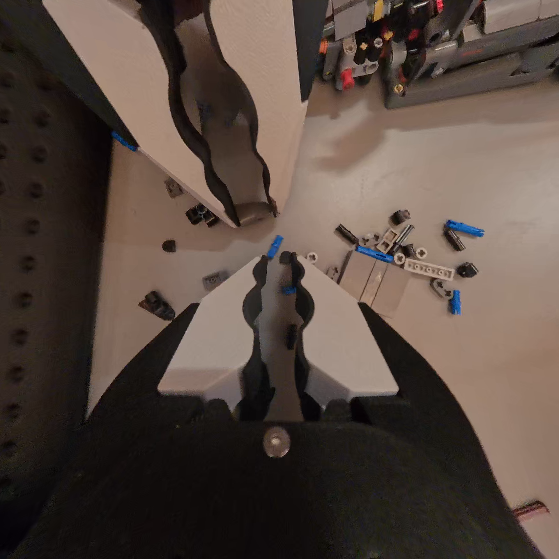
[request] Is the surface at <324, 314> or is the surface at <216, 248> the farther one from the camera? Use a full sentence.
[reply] Of the surface at <324, 314> and the surface at <216, 248>, the one sitting further away is the surface at <216, 248>.
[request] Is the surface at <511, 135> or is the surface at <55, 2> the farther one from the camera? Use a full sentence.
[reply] Of the surface at <511, 135> and the surface at <55, 2>, the one sitting further away is the surface at <511, 135>.
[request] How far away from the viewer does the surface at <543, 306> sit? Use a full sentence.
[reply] Looking through the camera, the surface at <543, 306> is about 15.6 centimeters away.
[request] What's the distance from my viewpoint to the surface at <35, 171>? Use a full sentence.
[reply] From the look of it, the surface at <35, 171> is 14.0 centimeters from the camera.
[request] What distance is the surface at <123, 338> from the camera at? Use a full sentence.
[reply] Relative to the camera, the surface at <123, 338> sits at a depth of 15.8 centimeters.
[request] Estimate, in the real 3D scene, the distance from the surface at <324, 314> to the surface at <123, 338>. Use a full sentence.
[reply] The surface at <324, 314> and the surface at <123, 338> are 14.3 centimeters apart.
